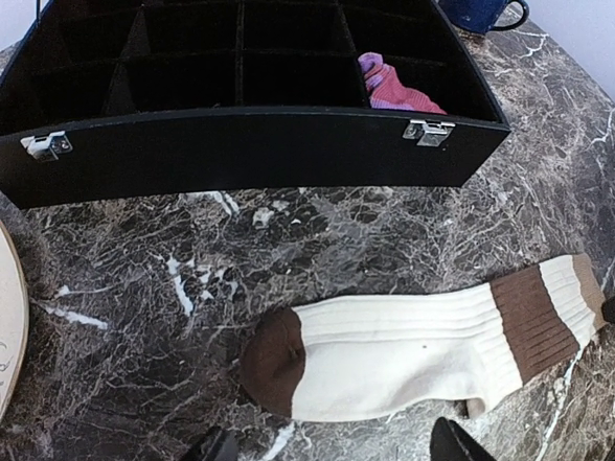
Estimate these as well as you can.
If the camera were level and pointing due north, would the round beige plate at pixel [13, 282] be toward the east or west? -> west
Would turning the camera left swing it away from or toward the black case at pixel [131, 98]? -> toward
